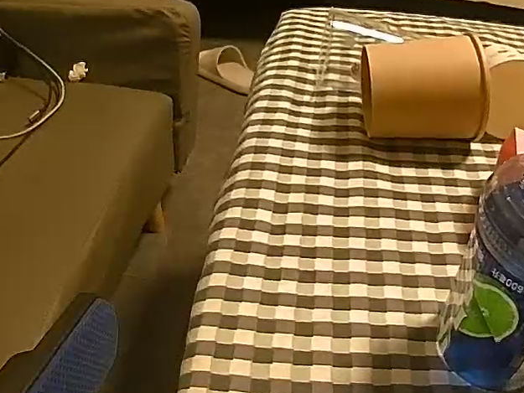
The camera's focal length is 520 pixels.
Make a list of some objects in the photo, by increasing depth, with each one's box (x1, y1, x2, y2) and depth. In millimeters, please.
1. brown paper cup: [361, 35, 487, 139]; 366 mm
2. clear plastic container: [316, 9, 409, 96]; 572 mm
3. white slipper: [198, 45, 254, 95]; 1516 mm

